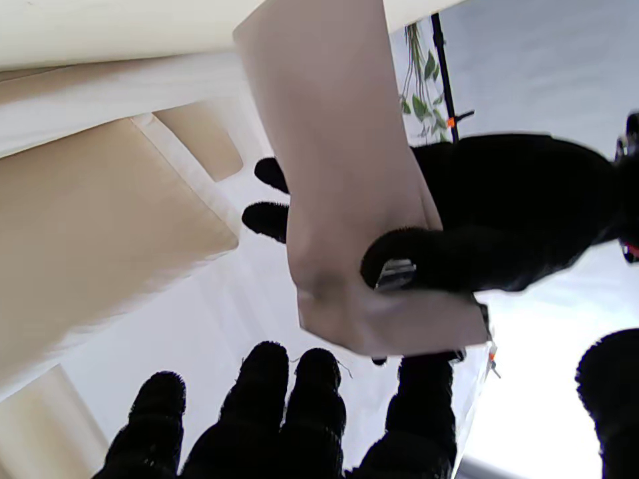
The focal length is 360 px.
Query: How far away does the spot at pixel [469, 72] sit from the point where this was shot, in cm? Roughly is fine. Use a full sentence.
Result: The spot at pixel [469, 72] has a depth from the camera of 110 cm.
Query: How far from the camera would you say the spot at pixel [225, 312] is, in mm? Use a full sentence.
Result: In this image, the depth of the spot at pixel [225, 312] is roughly 484 mm.
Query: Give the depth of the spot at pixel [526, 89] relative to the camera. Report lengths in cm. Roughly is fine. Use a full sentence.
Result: From the lens, the spot at pixel [526, 89] is about 106 cm away.
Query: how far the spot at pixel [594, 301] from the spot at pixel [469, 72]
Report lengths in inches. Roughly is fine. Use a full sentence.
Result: Going straight from the spot at pixel [594, 301] to the spot at pixel [469, 72] covers 32 in.
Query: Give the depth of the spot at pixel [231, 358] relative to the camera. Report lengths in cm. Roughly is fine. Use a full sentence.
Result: From the viewpoint of this photo, the spot at pixel [231, 358] is 48 cm away.
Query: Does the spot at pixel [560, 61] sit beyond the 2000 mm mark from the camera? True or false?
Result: false
